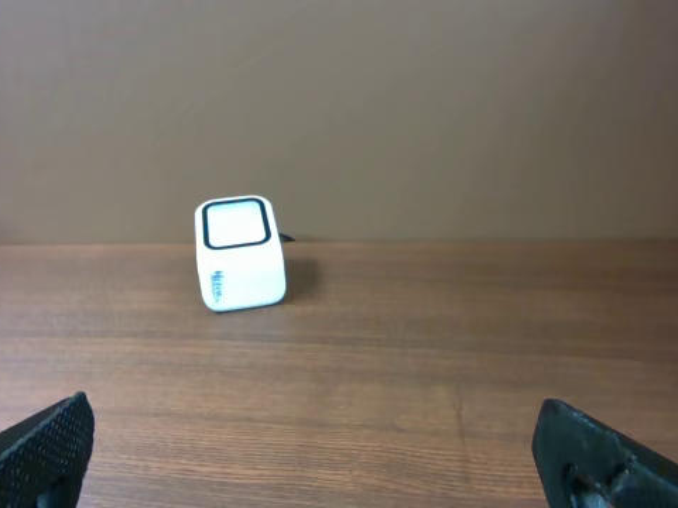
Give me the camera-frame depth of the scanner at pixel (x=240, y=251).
Approximately 18.5 in.
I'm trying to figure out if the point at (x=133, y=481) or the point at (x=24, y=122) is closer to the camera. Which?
The point at (x=133, y=481).
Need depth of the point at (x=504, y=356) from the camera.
Approximately 16.1 in.
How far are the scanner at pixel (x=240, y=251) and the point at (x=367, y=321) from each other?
Approximately 5.8 in.
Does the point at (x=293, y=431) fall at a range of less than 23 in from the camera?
Yep.
